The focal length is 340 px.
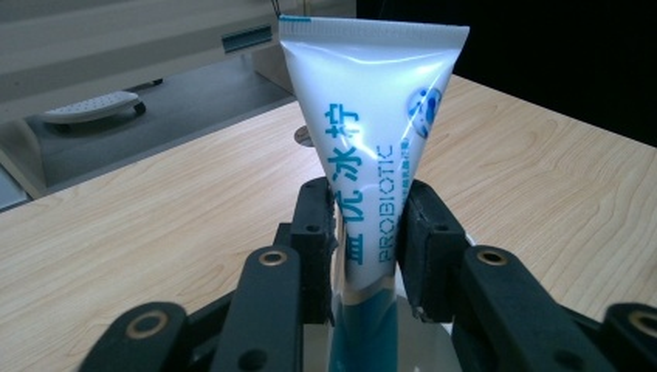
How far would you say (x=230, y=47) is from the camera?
131.8cm

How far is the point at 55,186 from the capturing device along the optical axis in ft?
4.26

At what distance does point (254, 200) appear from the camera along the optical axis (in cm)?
30.8

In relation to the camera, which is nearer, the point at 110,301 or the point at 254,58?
the point at 110,301

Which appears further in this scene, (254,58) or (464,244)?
(254,58)

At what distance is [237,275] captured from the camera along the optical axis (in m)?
0.25

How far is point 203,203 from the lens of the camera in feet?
1.01

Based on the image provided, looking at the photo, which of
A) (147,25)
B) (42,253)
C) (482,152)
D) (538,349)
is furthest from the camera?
(147,25)

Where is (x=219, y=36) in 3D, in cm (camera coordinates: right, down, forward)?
(-41.7, -57.0, 127.5)

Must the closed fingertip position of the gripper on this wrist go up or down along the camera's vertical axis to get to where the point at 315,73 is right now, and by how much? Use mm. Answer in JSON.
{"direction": "up", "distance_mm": 32}

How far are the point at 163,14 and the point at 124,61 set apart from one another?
8.11 inches

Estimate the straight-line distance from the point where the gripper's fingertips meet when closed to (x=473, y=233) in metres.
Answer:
0.19

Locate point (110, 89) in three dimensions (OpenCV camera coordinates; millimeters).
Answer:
(-754, -336, 1155)

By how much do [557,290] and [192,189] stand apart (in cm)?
30.9

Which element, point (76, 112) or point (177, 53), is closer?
point (177, 53)

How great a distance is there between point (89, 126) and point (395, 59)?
6.478 ft

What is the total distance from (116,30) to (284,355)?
1.34 metres

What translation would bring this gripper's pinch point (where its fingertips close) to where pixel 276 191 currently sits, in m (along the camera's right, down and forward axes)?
(-0.059, -0.003, 0.203)

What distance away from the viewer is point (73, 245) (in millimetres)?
277

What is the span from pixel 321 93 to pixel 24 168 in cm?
153.1

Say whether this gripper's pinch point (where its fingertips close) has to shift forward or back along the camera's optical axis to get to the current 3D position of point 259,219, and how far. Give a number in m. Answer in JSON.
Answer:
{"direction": "forward", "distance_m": 0.177}

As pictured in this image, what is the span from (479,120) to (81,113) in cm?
175.6

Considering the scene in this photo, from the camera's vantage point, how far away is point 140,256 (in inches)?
10.42

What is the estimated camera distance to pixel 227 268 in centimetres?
25.3

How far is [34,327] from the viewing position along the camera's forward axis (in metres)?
0.22

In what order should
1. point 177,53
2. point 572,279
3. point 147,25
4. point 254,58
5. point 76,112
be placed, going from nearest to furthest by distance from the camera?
point 572,279
point 147,25
point 177,53
point 76,112
point 254,58

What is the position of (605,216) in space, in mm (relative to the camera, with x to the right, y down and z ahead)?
(228, 25, 275)
